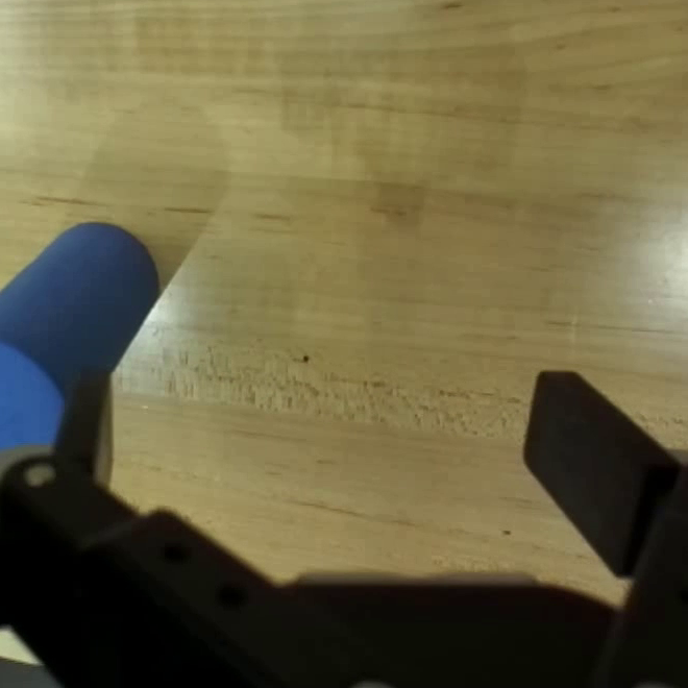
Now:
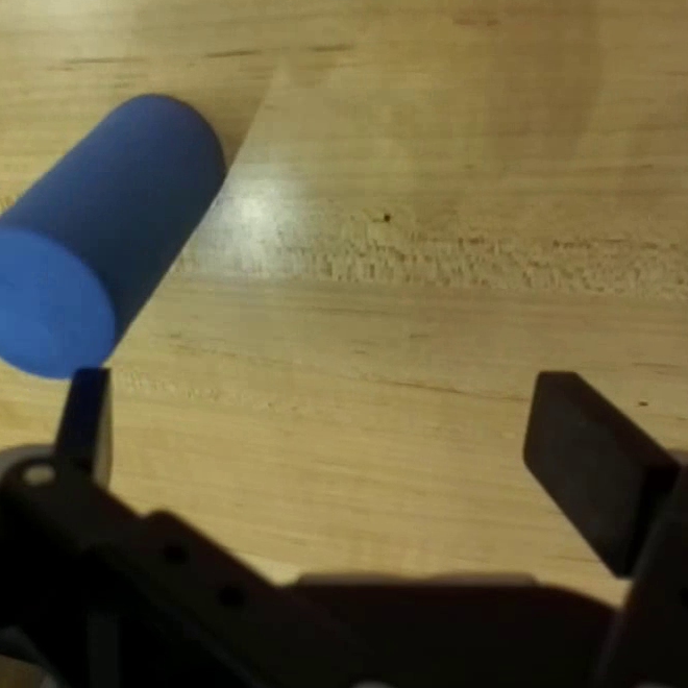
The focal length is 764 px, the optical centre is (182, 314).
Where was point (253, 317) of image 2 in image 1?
[181, 435]
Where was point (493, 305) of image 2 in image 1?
[389, 440]
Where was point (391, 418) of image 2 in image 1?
[296, 535]
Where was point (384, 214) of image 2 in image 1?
[303, 355]
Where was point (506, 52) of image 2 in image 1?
[409, 237]
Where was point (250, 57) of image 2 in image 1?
[202, 215]
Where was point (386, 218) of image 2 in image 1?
[304, 359]
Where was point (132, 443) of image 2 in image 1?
hidden
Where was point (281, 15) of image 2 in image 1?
[232, 185]
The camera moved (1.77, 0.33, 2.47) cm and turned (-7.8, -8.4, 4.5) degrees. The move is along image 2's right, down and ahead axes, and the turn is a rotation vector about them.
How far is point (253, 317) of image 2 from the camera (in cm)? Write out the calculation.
Same point in image 1: (181, 435)
Lens distortion: small
Corrected for the turn = (181, 435) rotated by (7.8, 8.4, -4.5) degrees = (299, 326)
Shift in x = 299 − 253 = 46 px
Pixels from centre = 299 − 182 = 117 px
Depth = (focal length × move right − pixels from centre × move ahead) ÷ shift = (764 × 1.77 − 117 × 2.47) ÷ 46 = (1352.28 − 288.99) ÷ 46 = 1063.29 ÷ 46 = 23.1 cm
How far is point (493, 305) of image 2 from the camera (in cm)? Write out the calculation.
Same point in image 1: (389, 440)
Lens distortion: small
Corrected for the turn = (389, 440) rotated by (7.8, 8.4, -4.5) degrees = (518, 317)
Shift in x = 518 − 493 = 25 px
Pixels from centre = 518 − 182 = 336 px
Depth = (focal length × move right − pixels from centre × move ahead) ÷ shift = (764 × 1.77 − 336 × 2.47) ÷ 25 = (1352.28 − 829.92) ÷ 25 = 522.36 ÷ 25 = 20.9 cm
